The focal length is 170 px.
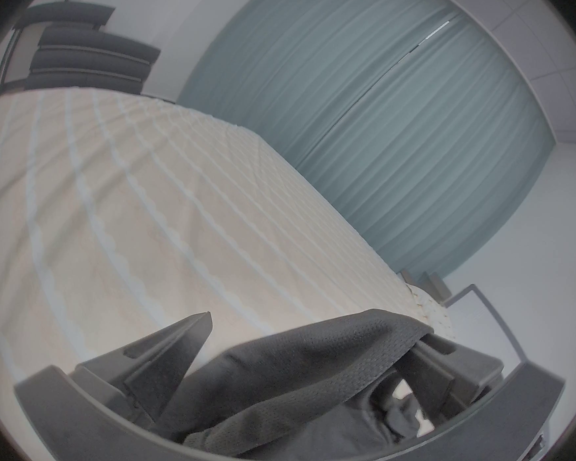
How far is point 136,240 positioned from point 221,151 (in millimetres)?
412

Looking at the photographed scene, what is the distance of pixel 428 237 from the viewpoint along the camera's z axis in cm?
121.6

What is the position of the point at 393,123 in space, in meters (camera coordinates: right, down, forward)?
(0.796, -0.811, 1.033)

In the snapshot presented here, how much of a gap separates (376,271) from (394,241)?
75.9cm

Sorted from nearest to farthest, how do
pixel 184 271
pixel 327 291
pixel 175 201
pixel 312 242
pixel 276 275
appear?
pixel 184 271
pixel 175 201
pixel 276 275
pixel 327 291
pixel 312 242

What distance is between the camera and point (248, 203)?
37.8 cm

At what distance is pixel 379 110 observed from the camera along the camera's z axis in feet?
3.390

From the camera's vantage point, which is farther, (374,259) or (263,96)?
(263,96)

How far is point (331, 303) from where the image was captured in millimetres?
329

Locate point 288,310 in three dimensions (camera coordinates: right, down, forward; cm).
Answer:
(0.1, 12.1, 24.5)

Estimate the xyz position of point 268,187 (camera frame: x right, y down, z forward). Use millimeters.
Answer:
(-62, -137, 530)

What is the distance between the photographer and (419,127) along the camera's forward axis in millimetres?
976

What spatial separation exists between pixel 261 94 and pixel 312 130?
0.579 meters

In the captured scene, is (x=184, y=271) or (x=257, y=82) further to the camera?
(x=257, y=82)

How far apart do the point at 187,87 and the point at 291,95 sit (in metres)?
1.292

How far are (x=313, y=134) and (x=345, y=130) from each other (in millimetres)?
252

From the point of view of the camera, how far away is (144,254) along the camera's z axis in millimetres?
153

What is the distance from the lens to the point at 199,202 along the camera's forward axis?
27.0 centimetres

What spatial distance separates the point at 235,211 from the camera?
0.327m

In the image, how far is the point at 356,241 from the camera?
0.863 m

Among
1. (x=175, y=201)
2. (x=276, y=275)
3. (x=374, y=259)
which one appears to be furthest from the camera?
(x=374, y=259)

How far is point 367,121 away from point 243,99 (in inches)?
42.97

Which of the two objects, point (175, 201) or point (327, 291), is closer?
point (175, 201)
